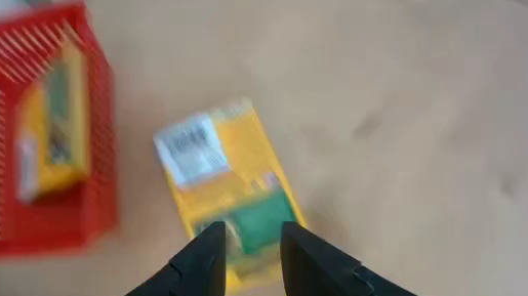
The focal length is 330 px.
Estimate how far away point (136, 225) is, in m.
0.23
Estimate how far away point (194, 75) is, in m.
0.24
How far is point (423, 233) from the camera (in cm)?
20.0
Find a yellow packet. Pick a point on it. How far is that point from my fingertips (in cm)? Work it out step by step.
Where the fingertips would meet: pixel (252, 237), depth ≈ 11.0 cm
Yellow packet: pixel (229, 184), depth ≈ 21.5 cm
Ahead = object depth − fingertip depth = 21.5 − 11.0 = 10.5 cm
Right of the fingertips ≈ -0.5 cm
Down from the fingertips ≈ -1.5 cm
Straight-line distance = √(ahead² + right² + down²) = √(10.5² + (-0.5)² + (-1.5)²) = 10.6 cm
